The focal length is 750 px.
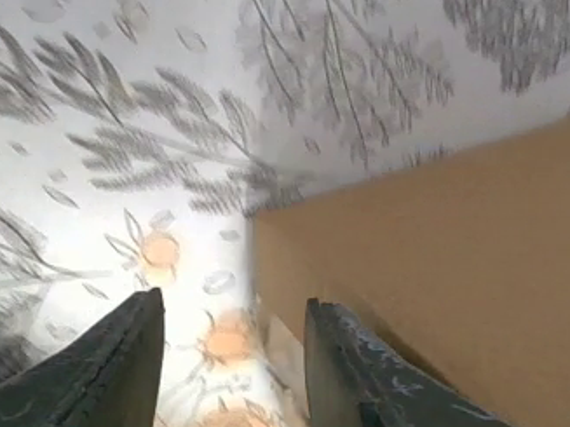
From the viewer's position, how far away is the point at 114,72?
200mm

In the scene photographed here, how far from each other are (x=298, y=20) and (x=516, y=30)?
70mm

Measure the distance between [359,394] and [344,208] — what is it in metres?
0.12

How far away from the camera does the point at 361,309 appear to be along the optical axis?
16.3 cm

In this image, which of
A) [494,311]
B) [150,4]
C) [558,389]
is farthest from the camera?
[150,4]

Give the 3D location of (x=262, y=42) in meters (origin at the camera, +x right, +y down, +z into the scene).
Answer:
(-0.007, -0.048, 0.210)

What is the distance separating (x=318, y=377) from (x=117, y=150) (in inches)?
4.21

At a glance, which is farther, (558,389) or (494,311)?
(494,311)

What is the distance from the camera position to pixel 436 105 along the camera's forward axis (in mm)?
233

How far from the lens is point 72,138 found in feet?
0.66

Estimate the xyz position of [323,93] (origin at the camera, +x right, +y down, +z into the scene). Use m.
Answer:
(0.011, -0.035, 0.221)

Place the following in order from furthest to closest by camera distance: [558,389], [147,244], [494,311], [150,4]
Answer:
[147,244]
[150,4]
[494,311]
[558,389]

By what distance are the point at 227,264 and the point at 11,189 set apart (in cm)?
6.7

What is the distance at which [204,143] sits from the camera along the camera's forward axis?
0.21 metres

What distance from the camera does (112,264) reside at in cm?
21.7

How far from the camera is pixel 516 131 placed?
0.24 metres

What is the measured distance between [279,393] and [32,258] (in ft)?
0.31

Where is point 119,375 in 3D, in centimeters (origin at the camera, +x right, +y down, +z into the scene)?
(-2.4, 2.3, 10.4)

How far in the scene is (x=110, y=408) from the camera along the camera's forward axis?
99 millimetres

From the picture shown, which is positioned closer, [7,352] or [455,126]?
[7,352]

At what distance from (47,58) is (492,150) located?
13.5cm

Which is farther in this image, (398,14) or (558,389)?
(398,14)

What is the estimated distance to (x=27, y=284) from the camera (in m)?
0.21
